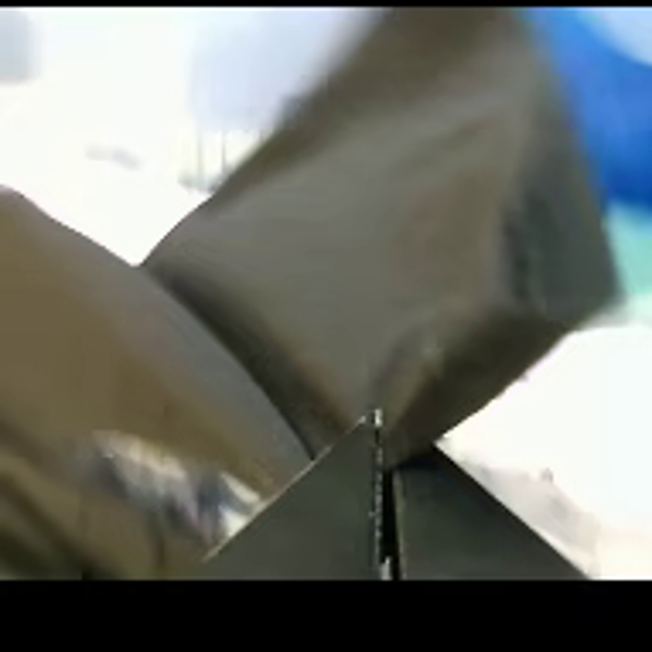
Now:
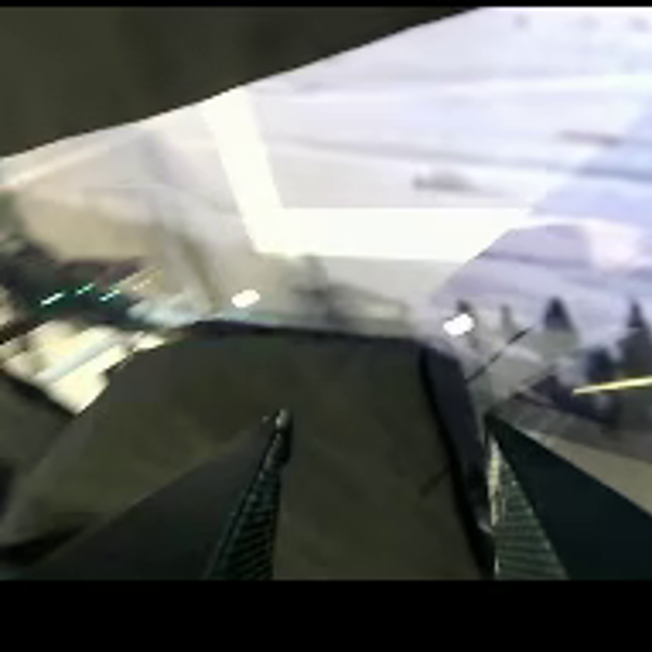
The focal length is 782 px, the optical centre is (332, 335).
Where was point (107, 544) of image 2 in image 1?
on the gripper
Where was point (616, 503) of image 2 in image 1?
on the gripper
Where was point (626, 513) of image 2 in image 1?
on the gripper
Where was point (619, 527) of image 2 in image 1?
on the gripper
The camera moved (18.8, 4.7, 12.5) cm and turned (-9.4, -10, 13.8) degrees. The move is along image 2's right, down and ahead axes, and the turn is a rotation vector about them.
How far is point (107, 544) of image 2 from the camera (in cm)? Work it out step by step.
Same point in image 1: it moves with the camera, so can't triangulate
Estimated depth ≈ 11.2 cm
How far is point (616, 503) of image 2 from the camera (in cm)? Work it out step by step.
Same point in image 1: it moves with the camera, so can't triangulate
Estimated depth ≈ 12.8 cm
